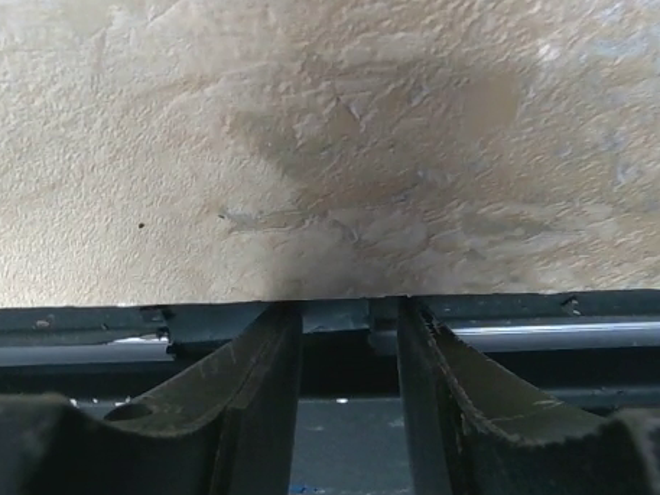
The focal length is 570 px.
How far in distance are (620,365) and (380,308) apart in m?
0.065

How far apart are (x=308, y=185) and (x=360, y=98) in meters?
0.019

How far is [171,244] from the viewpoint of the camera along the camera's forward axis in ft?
0.353

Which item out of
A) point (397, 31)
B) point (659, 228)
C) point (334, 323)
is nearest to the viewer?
point (397, 31)

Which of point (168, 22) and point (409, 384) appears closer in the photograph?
point (168, 22)

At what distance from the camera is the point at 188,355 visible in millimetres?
158

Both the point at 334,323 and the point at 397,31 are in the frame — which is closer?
the point at 397,31

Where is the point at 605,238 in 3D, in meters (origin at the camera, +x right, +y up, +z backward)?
(0.051, 0.002, -0.103)

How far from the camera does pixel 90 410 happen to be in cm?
15.5

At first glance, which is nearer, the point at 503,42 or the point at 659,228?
the point at 503,42

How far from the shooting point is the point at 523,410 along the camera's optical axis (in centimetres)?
7.4

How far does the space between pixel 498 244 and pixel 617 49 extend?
4.1cm

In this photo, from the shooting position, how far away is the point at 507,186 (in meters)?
0.093

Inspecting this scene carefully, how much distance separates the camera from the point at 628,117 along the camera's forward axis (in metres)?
0.082

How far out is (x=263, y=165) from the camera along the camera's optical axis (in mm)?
92

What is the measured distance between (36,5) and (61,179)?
0.103 feet

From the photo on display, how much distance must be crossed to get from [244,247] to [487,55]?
0.184ft

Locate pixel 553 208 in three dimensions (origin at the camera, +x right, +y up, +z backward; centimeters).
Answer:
(3.9, 0.7, -9.7)

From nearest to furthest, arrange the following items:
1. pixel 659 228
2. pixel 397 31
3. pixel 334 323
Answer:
pixel 397 31 < pixel 659 228 < pixel 334 323

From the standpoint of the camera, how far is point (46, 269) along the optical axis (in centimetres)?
11.5

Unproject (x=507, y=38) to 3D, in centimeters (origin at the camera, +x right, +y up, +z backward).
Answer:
(2.3, 2.7, -7.3)

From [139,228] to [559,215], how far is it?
0.075 m

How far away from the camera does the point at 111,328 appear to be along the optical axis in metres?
0.156
